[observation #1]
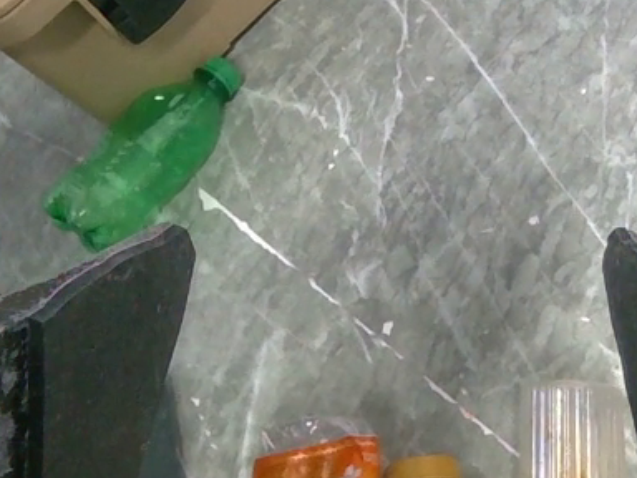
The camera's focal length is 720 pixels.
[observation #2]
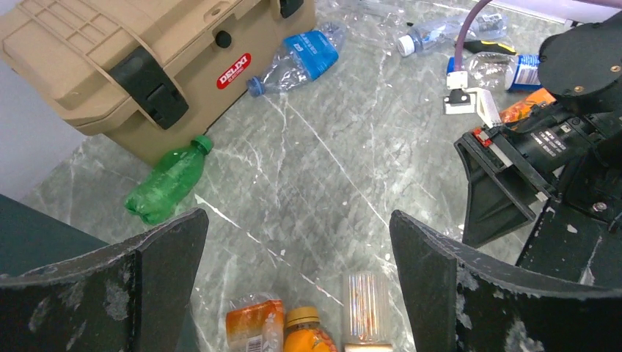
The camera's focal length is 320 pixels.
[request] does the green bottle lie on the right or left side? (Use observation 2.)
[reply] left
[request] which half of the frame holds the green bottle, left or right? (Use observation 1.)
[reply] left
